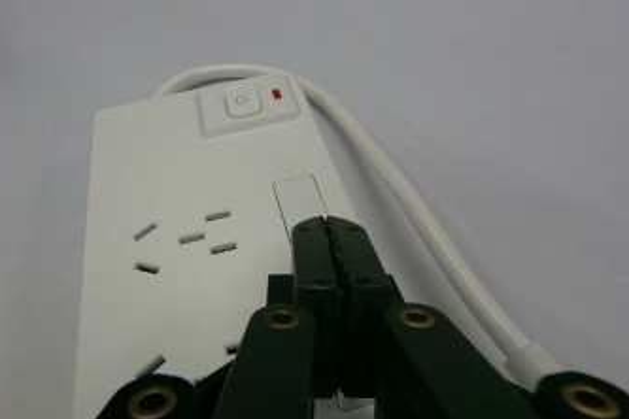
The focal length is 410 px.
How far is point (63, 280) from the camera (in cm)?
14.6
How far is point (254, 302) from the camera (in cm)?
10.8
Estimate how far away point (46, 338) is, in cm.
13.4
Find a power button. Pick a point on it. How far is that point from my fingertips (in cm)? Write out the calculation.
Where the fingertips would meet: at (322, 257), depth: about 11.2 cm
Power button: at (242, 99), depth: about 15.7 cm
Ahead = object depth - fingertip depth = 15.7 - 11.2 = 4.5 cm
Right of the fingertips: about -2.7 cm
Down from the fingertips: about -5.8 cm
Distance = sqrt(ahead^2 + right^2 + down^2) = sqrt(4.5^2 + (-2.7)^2 + (-5.8)^2) = 7.8 cm
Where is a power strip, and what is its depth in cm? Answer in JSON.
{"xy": [214, 174], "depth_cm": 13.8}
